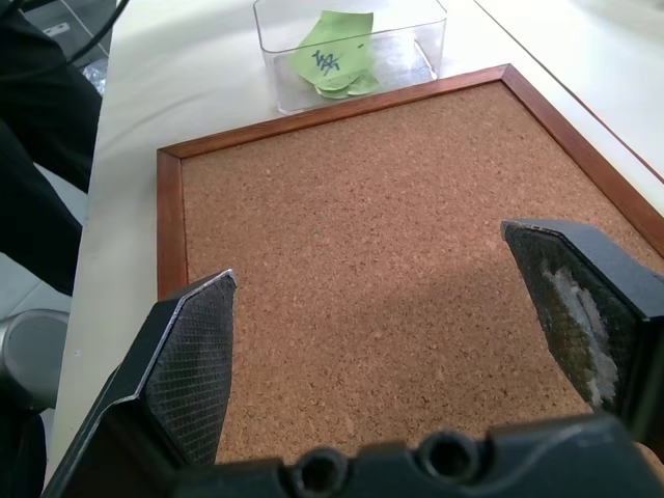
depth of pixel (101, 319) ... 8.9 inches
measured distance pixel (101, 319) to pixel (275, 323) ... 3.9 inches
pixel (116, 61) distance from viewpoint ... 15.8 inches
